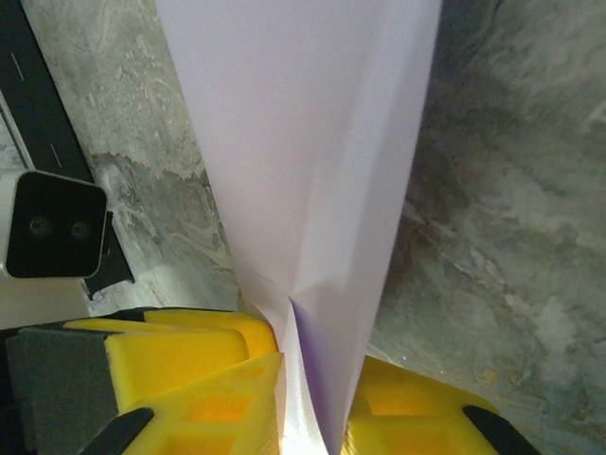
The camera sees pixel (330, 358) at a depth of 8.9 centimeters.
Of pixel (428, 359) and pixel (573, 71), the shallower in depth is pixel (573, 71).
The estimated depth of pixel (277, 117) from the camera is 9.6 centimeters.
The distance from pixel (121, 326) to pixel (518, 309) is 11.1 centimeters.
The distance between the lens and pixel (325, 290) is 10.1 centimeters.
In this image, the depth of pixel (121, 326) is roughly 11.7 centimeters.
